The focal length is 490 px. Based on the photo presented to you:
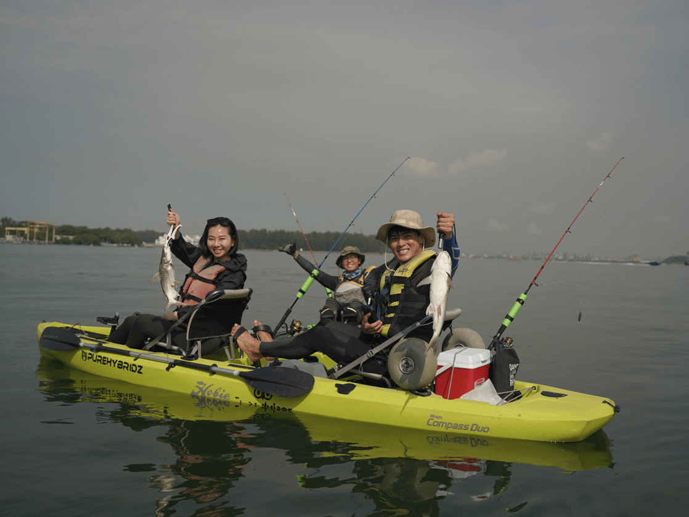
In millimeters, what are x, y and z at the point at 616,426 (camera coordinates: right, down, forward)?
(3182, 1973, 5585)

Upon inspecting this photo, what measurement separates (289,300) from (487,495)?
16.3 metres

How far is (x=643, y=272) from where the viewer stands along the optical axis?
241 feet

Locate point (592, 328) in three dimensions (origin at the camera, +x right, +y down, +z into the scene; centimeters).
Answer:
(711, 201, 1369)

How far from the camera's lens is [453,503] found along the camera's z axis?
11.9 feet

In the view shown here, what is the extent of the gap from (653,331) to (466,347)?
10.9 metres

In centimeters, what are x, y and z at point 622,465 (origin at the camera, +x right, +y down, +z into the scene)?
(259, 192, 444)

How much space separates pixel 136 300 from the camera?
57.1 ft

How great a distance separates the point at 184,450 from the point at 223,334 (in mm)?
1953

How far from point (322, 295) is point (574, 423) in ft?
62.3

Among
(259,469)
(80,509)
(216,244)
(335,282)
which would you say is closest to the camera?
(80,509)

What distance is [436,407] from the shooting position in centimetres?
485

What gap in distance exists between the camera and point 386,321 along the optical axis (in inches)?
195

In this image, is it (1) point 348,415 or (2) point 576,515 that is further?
(1) point 348,415

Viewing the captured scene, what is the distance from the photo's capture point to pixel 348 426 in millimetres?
5129

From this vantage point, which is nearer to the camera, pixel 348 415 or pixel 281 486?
pixel 281 486

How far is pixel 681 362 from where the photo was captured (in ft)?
30.5

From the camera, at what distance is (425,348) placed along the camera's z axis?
4.54m

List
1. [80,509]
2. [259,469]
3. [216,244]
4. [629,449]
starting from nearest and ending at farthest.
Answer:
[80,509], [259,469], [629,449], [216,244]

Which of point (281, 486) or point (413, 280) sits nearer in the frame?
point (281, 486)

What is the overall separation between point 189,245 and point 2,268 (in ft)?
99.8

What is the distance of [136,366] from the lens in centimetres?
644

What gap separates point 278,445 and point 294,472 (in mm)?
617
